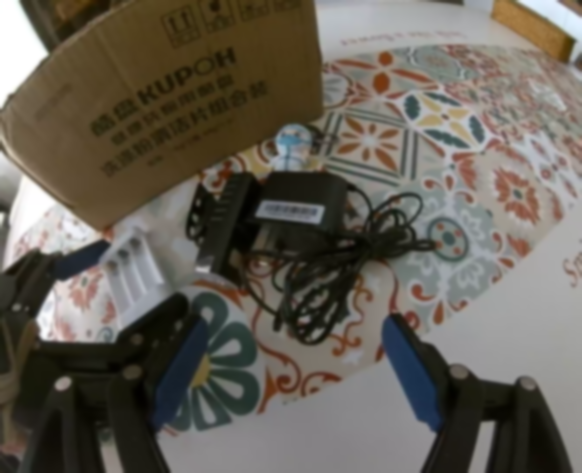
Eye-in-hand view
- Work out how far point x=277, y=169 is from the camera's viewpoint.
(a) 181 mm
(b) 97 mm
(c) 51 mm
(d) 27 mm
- (a) 181 mm
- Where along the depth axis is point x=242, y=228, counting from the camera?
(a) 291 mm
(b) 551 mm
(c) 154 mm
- (c) 154 mm
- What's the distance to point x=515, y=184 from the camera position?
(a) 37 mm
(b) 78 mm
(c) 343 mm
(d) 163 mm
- (d) 163 mm
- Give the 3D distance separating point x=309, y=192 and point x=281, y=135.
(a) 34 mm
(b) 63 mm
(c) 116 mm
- (b) 63 mm
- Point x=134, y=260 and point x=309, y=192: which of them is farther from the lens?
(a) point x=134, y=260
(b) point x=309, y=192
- (a) point x=134, y=260
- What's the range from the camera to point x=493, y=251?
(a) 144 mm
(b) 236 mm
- (a) 144 mm
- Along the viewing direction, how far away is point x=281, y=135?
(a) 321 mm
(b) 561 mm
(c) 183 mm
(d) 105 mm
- (c) 183 mm
